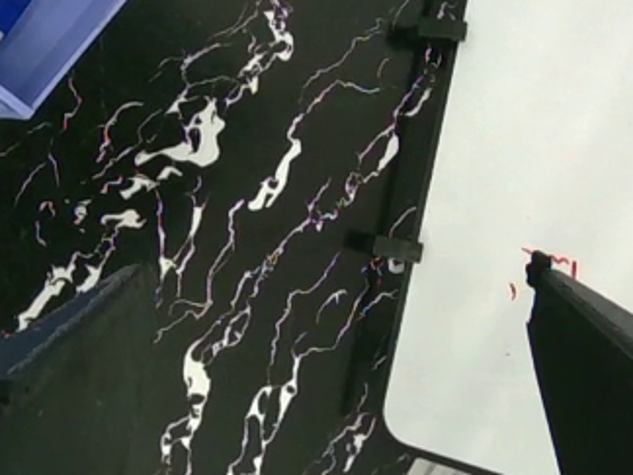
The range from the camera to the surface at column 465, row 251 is 48.4 cm.
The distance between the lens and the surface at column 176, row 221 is 44.4 cm.
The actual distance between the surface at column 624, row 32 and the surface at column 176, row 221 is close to 29.2 cm.
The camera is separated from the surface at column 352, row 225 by 50.1 cm.
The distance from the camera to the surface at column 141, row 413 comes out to 44.7 cm.
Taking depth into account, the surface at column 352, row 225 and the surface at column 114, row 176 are 15.8 cm apart.
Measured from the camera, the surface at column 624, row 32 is 45.2 cm away.
